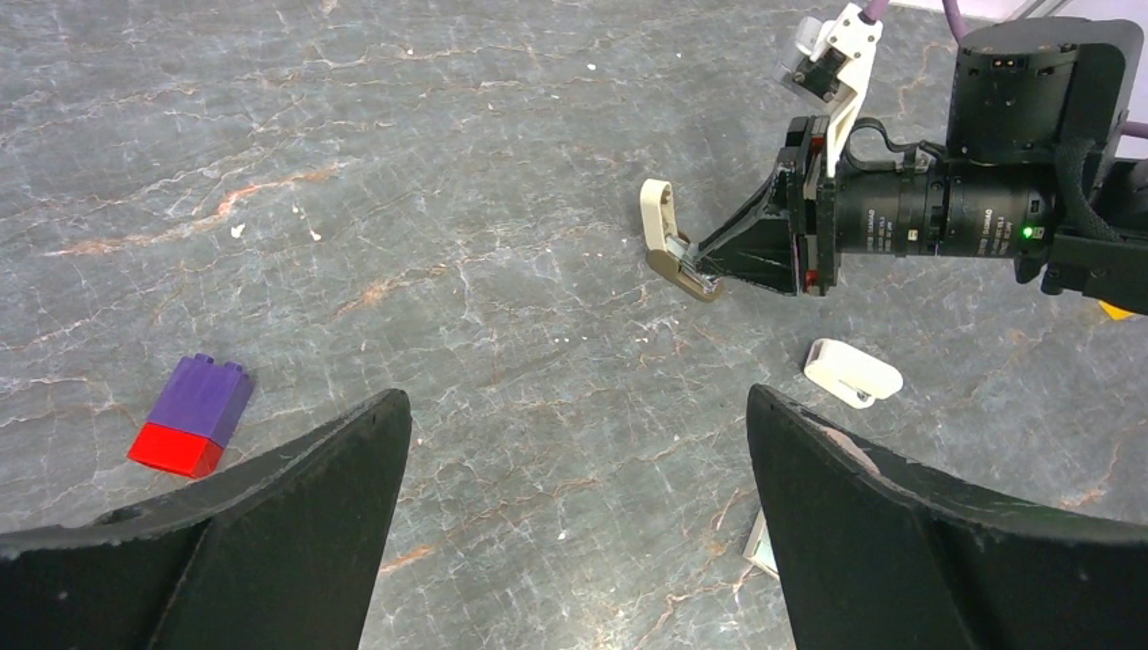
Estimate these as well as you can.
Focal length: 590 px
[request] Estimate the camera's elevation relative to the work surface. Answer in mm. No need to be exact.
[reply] The camera is at 376 millimetres.
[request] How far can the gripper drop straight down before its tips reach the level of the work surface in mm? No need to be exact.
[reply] I'd estimate 237 millimetres.
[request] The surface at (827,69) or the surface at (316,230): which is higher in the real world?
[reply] It's the surface at (827,69).
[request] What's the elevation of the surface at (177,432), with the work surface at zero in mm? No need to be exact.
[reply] It's 31 millimetres up.
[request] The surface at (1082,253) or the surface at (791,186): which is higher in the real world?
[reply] It's the surface at (1082,253).
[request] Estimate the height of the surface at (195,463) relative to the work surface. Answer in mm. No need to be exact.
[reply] It's 29 millimetres up.
